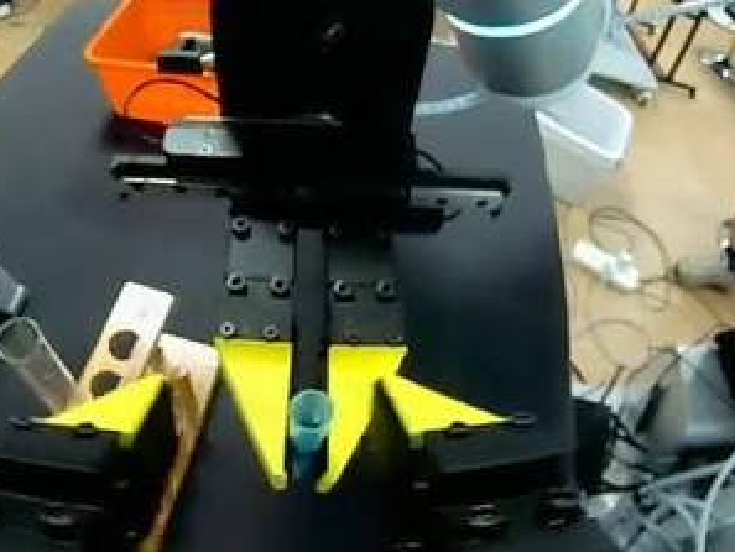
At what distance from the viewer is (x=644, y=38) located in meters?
2.460

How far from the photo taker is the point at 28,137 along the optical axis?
47.7 cm

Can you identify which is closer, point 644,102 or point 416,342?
point 416,342

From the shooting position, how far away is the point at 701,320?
150.4 centimetres

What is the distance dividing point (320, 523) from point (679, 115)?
2538 millimetres

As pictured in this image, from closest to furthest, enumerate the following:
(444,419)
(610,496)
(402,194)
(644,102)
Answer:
(444,419), (402,194), (610,496), (644,102)

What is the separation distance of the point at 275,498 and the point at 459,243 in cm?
28.5

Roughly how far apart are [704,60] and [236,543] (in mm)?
3435

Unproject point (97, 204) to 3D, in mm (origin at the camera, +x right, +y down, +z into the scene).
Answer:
(-256, -63, 452)

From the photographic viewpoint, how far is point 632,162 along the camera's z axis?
1864 millimetres

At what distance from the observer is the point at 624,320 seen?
145.0 cm

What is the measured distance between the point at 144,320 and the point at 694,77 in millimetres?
3090

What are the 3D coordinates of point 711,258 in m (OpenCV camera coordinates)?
(1.203, 0.000, 1.547)

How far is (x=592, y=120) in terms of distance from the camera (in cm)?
160.5

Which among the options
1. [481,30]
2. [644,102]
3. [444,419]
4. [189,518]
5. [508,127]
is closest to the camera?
[444,419]

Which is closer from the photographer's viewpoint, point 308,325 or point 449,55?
point 308,325

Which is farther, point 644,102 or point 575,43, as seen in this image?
point 644,102

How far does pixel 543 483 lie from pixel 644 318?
1608 mm

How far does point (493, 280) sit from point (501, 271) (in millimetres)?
15

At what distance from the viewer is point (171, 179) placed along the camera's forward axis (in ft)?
0.546

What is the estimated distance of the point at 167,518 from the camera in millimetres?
325

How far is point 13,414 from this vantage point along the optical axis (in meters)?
0.335

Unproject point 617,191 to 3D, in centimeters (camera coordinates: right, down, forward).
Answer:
(92.0, -26.4, 175.1)
